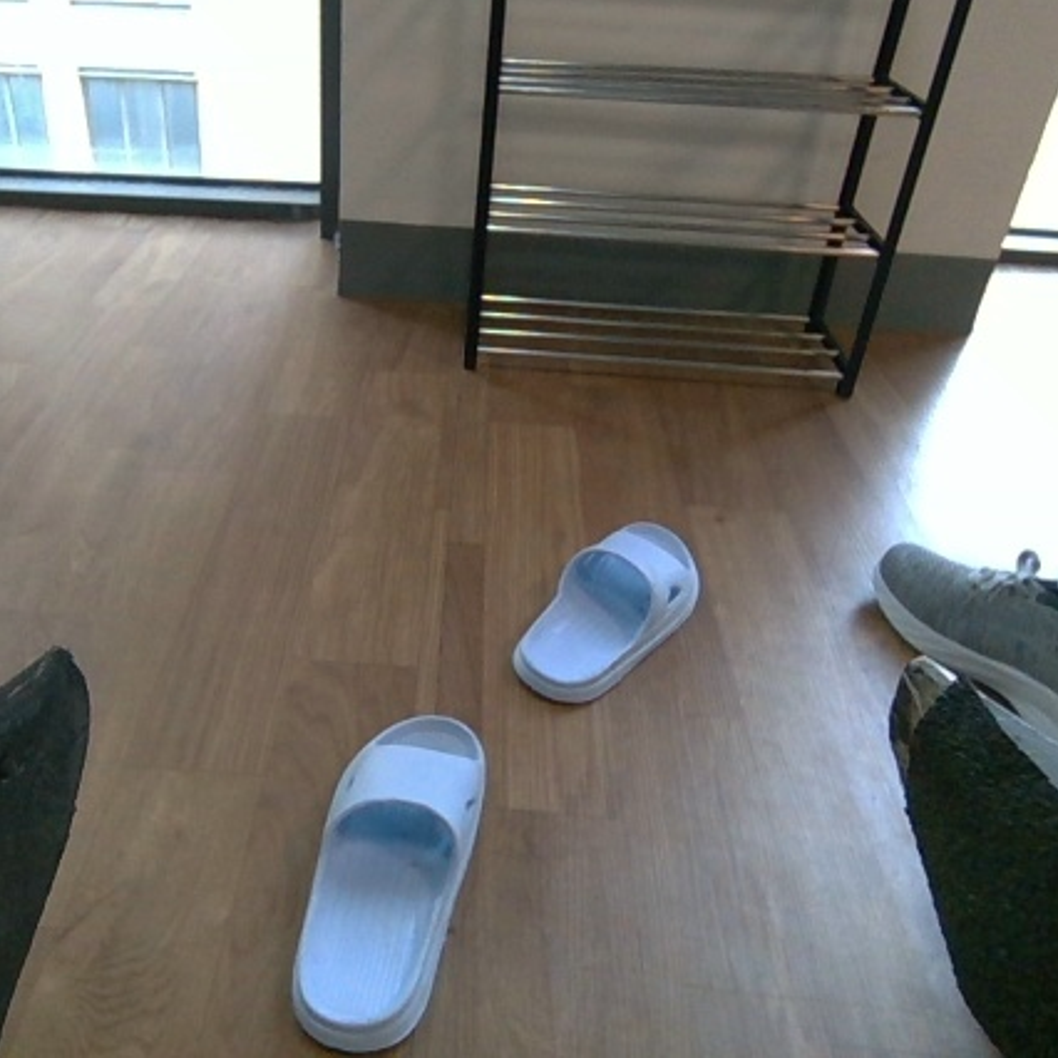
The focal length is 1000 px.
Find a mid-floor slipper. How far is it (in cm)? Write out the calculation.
Location: (406, 808)
Endpoints: (318, 864), (455, 899)
Span in the image = sqrt((455 - 318)**2 + (899 - 864)**2) = 141 px
Actual span ~ 8.9 cm
Distance from the camera = focal length * actual span / span in the image = 1000 * 8.9 / 141 = 63.1 cm
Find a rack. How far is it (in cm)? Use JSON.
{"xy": [510, 326], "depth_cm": 139.9}
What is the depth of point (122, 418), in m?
1.17
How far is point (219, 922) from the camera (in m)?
0.64
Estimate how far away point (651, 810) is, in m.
0.71
